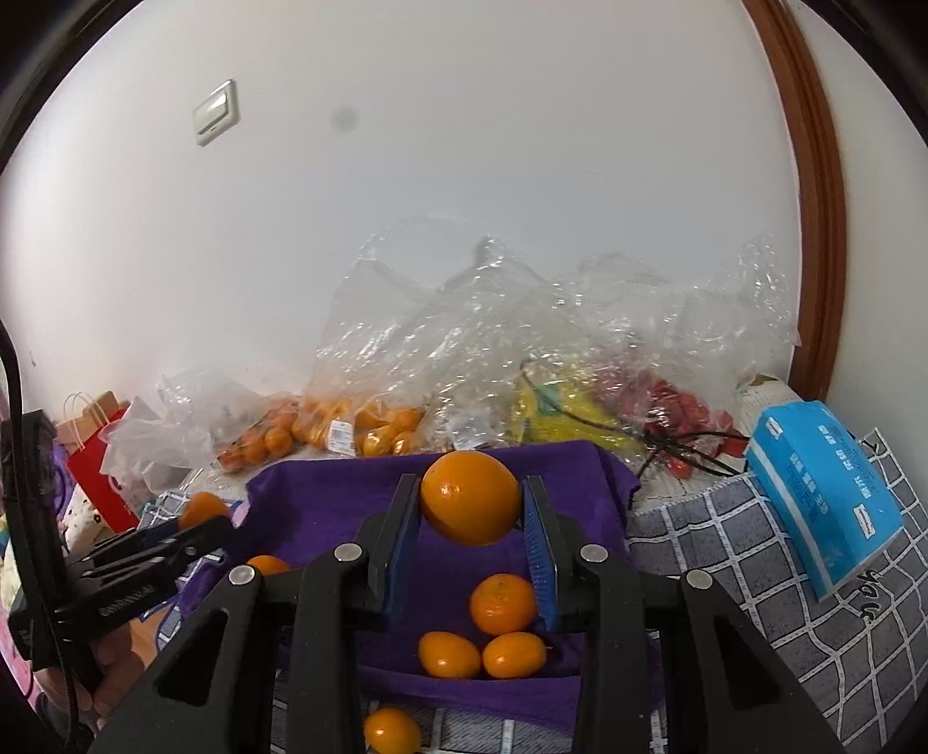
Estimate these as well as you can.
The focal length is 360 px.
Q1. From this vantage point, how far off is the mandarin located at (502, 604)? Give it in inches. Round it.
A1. 7 inches.

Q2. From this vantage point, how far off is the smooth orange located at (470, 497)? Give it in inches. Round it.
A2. 4 inches.

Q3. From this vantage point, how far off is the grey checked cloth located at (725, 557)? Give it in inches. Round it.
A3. 8 inches.

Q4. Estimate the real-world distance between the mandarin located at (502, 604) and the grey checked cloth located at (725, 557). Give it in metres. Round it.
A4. 0.17 metres.

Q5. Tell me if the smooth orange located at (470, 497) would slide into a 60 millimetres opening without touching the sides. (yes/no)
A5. Yes.

